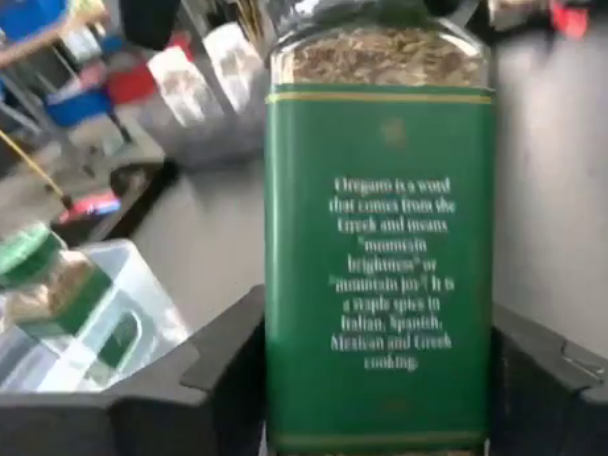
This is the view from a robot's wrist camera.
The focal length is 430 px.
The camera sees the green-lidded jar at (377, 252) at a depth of 7 centimetres.
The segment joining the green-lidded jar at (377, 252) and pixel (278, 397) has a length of 3 centimetres.
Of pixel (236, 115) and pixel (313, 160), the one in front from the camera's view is pixel (313, 160).
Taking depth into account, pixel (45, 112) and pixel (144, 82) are 94 centimetres apart.
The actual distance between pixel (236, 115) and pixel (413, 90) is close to 41 centimetres.
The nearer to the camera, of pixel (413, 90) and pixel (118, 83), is pixel (413, 90).
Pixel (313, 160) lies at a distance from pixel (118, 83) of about 340 centimetres.
